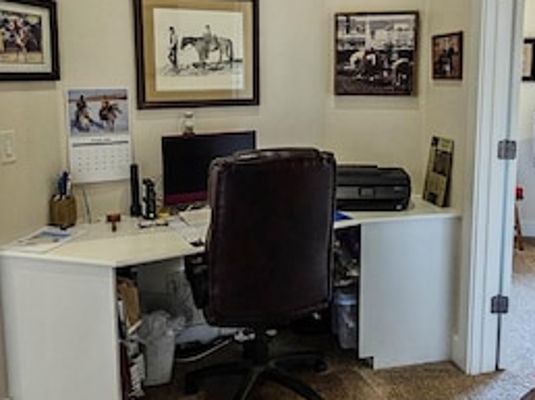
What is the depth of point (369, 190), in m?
2.65
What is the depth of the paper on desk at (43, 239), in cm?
225.8
